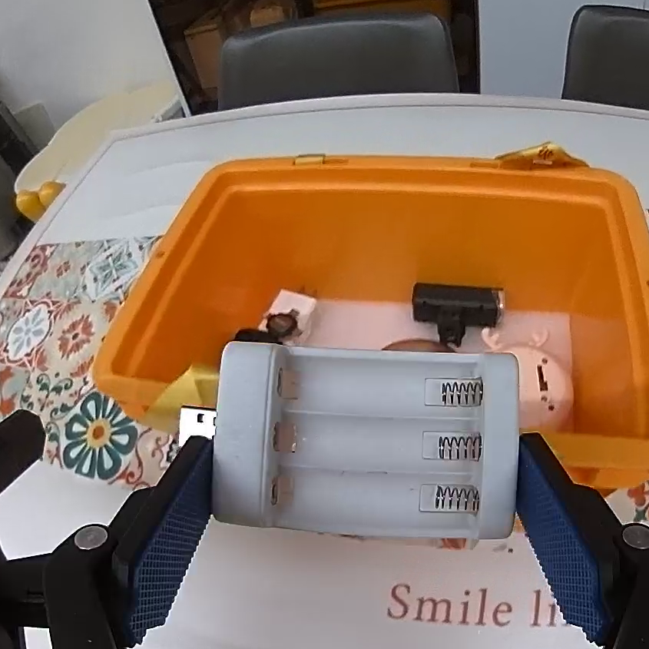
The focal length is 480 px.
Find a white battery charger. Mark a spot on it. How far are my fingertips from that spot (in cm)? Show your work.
Where the fingertips would meet: at (368, 449), depth: about 12.9 cm
White battery charger: at (365, 442), depth: about 11.2 cm
Ahead = object depth - fingertip depth = 11.2 - 12.9 = -1.7 cm
Right of the fingertips: about -0.1 cm
Down from the fingertips: about -0.6 cm
Straight-line distance = sqrt(ahead^2 + right^2 + down^2) = sqrt((-1.7)^2 + (-0.1)^2 + (-0.6)^2) = 1.8 cm
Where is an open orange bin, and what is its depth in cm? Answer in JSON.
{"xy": [418, 204], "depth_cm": 30.7}
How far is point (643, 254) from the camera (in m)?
0.223
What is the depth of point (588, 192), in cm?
27.1
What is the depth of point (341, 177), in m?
0.307
